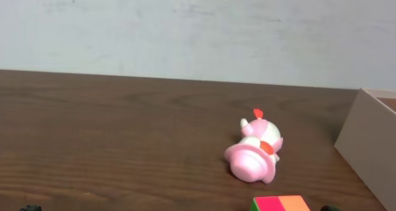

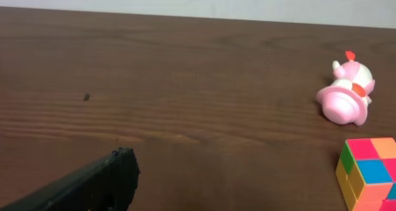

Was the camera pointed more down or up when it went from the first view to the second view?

Down

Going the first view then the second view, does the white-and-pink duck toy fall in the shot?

No

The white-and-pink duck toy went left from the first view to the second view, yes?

No

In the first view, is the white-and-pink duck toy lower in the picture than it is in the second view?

Yes

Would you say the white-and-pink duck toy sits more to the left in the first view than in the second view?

Yes

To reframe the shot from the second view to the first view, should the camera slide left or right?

Right

